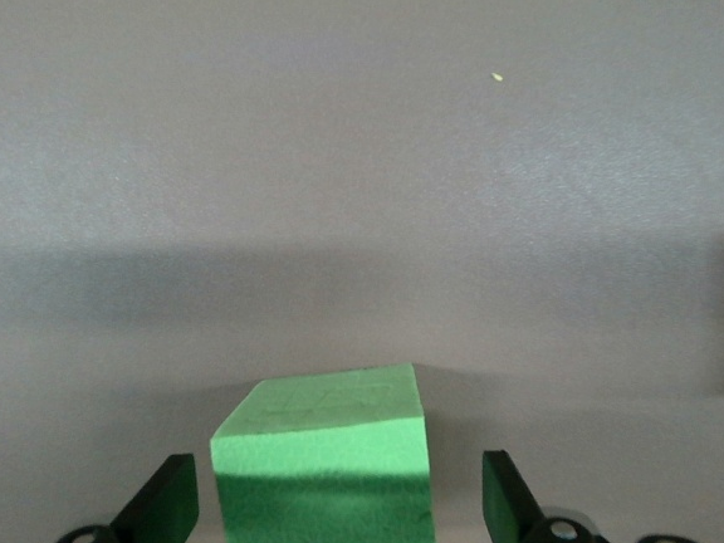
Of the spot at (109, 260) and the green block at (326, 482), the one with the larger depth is the spot at (109, 260).
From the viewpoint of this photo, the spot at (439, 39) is 17.9 centimeters away.
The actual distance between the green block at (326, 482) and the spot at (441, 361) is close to 7.6 centimeters.
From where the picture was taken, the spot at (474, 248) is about 18.4 centimeters away.
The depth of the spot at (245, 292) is 19.0 centimeters.
